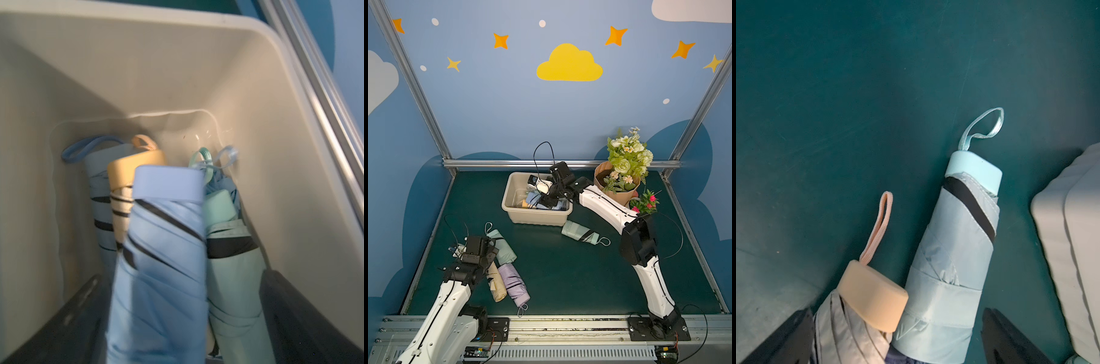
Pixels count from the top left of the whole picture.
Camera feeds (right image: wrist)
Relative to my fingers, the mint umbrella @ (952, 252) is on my right.
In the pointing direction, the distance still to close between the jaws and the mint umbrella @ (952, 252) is 5.4 cm.
